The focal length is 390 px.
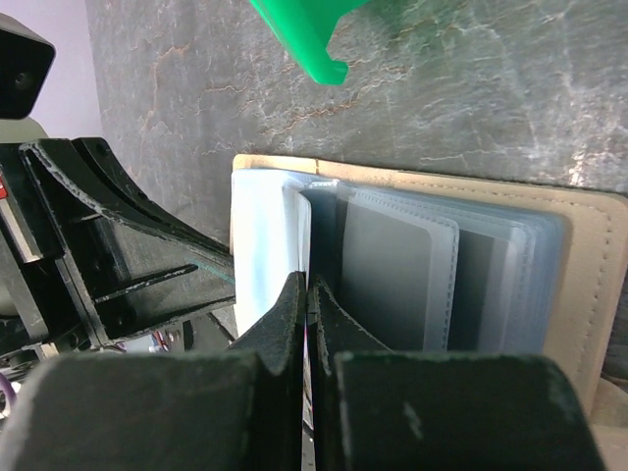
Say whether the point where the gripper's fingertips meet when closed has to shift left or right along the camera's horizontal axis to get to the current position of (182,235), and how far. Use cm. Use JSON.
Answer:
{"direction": "left", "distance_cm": 6.3}

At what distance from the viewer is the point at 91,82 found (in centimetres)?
54.1

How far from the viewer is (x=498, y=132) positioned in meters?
0.095

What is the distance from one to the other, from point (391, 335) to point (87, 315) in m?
0.143

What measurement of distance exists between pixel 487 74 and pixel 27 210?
0.594 feet

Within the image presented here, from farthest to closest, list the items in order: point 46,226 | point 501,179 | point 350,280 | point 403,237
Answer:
point 46,226 → point 350,280 → point 403,237 → point 501,179

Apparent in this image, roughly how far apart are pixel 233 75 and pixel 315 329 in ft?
0.513

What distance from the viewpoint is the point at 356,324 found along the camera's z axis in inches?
3.77

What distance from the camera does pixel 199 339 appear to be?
318mm

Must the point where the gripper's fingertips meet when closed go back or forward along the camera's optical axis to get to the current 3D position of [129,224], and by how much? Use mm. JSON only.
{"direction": "forward", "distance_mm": 29}

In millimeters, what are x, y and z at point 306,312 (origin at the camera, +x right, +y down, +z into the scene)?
(-2, 21, 106)

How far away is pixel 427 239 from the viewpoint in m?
0.112

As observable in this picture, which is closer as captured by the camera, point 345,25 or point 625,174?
point 625,174

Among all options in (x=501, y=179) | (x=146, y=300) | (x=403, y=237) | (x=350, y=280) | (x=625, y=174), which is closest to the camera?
(x=625, y=174)

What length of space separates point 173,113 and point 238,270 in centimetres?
15.7

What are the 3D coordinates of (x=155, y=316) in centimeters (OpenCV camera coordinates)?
(-8.0, 4.1, 19.6)

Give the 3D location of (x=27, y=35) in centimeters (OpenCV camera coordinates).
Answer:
(-13.0, -9.2, 17.5)

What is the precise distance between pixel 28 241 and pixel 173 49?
0.165 m

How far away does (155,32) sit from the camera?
0.285m

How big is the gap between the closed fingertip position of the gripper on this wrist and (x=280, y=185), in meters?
0.046

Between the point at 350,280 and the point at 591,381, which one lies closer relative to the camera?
the point at 591,381

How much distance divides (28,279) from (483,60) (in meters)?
0.193

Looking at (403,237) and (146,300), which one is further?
(146,300)

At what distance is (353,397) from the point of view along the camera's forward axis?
0.105ft

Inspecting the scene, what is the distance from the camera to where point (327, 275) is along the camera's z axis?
154 millimetres

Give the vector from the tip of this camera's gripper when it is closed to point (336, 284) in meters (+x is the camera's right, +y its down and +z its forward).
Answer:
(0.011, 0.001, 0.001)

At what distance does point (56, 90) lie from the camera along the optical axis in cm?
52.7
